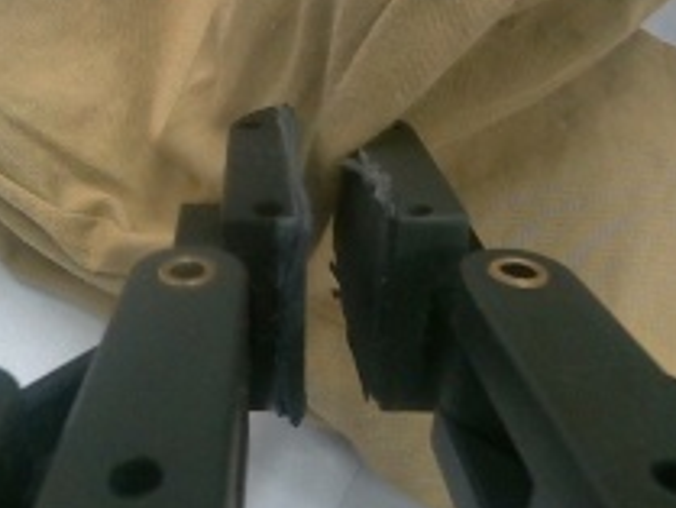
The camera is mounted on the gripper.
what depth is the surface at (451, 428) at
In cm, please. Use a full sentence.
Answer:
Relative to the camera, the surface at (451, 428) sits at a depth of 8.2 cm.
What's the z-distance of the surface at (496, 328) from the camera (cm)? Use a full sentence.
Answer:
The estimated depth of the surface at (496, 328) from the camera is 6.9 cm.
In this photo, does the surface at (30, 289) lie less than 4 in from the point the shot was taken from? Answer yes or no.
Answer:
no
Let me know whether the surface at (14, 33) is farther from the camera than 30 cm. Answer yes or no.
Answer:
no
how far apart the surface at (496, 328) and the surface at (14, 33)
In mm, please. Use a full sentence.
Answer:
The distance of the surface at (496, 328) from the surface at (14, 33) is about 118 mm.
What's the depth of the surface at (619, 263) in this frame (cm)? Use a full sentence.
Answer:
The distance between the lens and the surface at (619, 263) is 17.3 cm.
